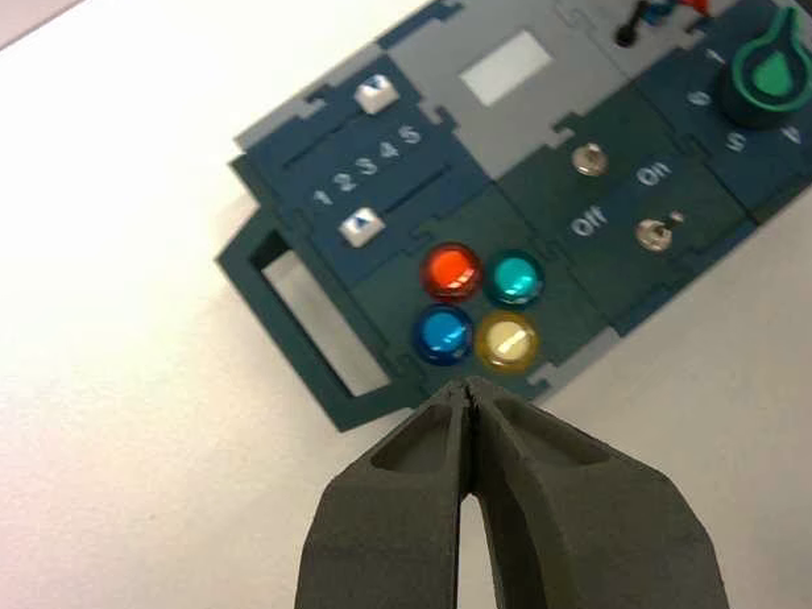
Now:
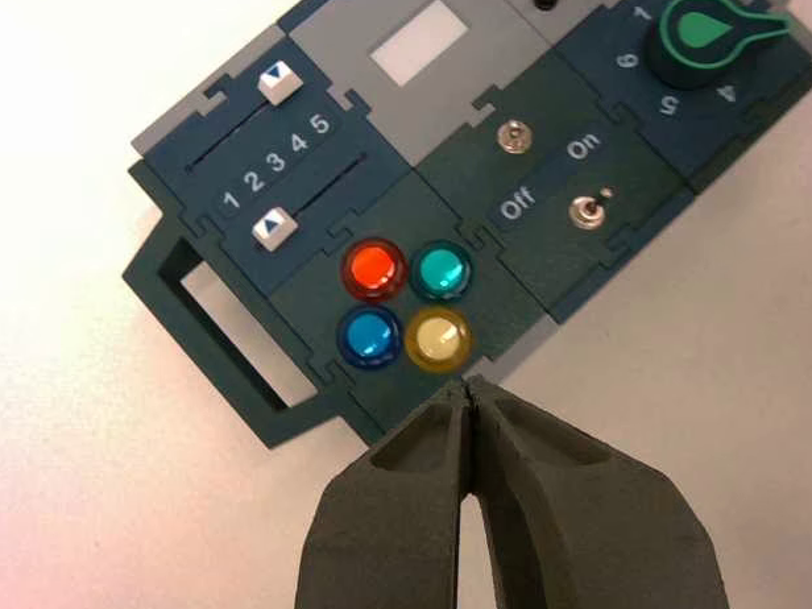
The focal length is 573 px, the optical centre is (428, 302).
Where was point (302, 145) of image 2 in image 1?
[393, 153]
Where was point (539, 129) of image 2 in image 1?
[613, 155]
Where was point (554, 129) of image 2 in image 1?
[627, 156]
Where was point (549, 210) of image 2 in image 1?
[618, 230]
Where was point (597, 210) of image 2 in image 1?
[664, 233]
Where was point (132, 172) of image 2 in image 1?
[233, 165]
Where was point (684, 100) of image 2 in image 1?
[751, 138]
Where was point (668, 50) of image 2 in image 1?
[740, 91]
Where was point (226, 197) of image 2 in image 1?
[317, 194]
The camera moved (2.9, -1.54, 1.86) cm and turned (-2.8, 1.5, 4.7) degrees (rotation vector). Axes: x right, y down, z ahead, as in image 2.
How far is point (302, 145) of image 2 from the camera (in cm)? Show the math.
Same point in image 1: (393, 153)
Lens distortion: small
Without the rotation = (393, 153) rotated by (2.8, -1.5, -4.7) degrees = (364, 126)
Parallax in x = 364 - 302 = 62 px
Pixels from centre = 364 - 428 = -64 px
Depth = (focal length * move right - pixels from centre * move ahead) / parallax = (573 * 2.9 - (-64) * 1.86) / 62 = (1661.7 - (-119.04)) / 62 = 1780.74 / 62 = 28.7 cm
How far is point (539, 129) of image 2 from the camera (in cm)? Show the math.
Same point in image 1: (613, 155)
Lens distortion: small
Without the rotation = (613, 155) rotated by (2.8, -1.5, -4.7) degrees = (585, 112)
Parallax in x = 585 - 539 = 46 px
Pixels from centre = 585 - 428 = 157 px
Depth = (focal length * move right - pixels from centre * move ahead) / parallax = (573 * 2.9 - 157 * 1.86) / 46 = (1661.7 - 292.02) / 46 = 1369.68 / 46 = 29.8 cm
